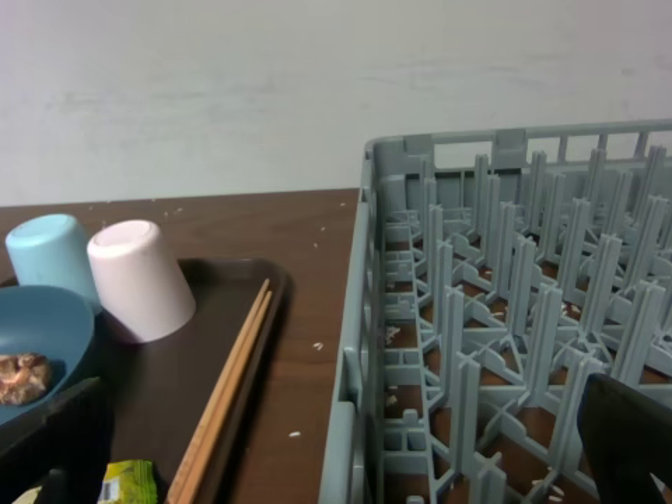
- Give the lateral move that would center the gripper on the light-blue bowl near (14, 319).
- Left: 27.6 cm.
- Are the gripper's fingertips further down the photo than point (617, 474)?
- No.
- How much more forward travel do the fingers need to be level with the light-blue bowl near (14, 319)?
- 23.8 cm.
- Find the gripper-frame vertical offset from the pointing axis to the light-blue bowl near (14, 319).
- Down: 13.4 cm.
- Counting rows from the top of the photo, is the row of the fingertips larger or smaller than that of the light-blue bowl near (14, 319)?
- Larger.
